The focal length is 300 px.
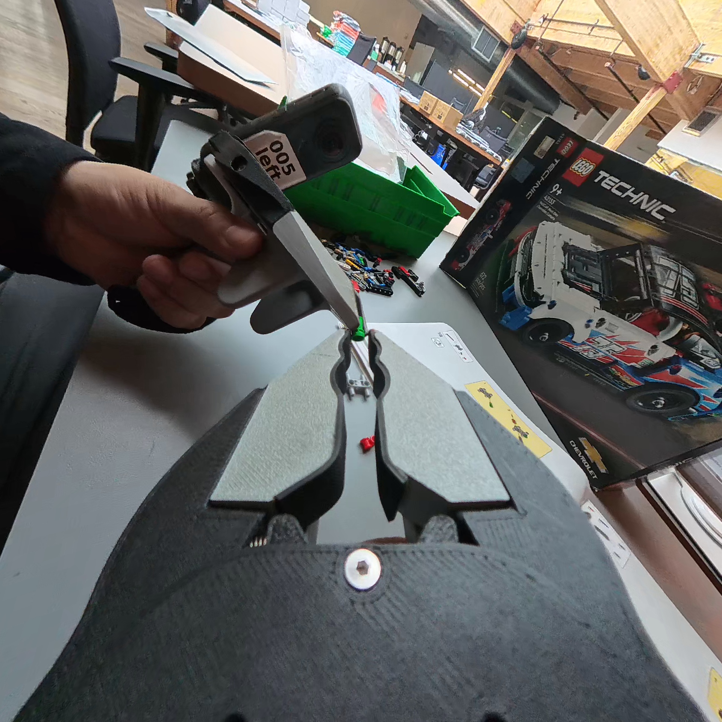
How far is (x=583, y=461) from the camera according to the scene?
356mm

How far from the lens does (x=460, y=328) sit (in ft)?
1.512

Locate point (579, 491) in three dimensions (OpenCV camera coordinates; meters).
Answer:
(0.218, 0.130, 0.302)

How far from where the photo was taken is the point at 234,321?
271 millimetres

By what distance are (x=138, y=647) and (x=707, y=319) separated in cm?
44.2

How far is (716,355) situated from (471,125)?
3.602 meters

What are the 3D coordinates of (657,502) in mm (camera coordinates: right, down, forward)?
(378, 181, 387)

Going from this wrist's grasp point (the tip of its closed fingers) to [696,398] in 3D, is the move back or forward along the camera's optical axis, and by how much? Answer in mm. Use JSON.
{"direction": "forward", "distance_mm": 131}

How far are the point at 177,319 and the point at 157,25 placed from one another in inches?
195.62

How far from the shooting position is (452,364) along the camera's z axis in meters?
0.384

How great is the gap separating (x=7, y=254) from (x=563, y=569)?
0.278 metres

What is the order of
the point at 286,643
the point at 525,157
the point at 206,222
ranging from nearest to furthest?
the point at 286,643
the point at 206,222
the point at 525,157

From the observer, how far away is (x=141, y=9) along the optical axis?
3208 millimetres

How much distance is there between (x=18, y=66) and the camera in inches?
71.29

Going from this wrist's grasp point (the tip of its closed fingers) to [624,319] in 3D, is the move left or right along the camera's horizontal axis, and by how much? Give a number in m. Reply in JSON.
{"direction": "right", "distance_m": 0.303}

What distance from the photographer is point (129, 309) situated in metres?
0.188

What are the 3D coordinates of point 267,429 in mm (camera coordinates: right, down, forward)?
(-25, 18, 81)

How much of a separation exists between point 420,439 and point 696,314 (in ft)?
1.264

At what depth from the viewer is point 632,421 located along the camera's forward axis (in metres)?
0.323

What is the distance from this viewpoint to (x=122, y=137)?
0.867 m

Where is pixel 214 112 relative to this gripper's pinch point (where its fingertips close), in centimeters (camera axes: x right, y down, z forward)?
(-32.5, -53.9, 52.0)

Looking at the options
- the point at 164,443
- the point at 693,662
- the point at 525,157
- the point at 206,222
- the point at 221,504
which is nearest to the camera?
the point at 221,504

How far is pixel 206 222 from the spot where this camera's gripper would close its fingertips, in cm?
9.8

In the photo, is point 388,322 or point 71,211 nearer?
point 71,211

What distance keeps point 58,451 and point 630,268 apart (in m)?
0.532

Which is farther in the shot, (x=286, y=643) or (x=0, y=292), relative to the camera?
(x=0, y=292)
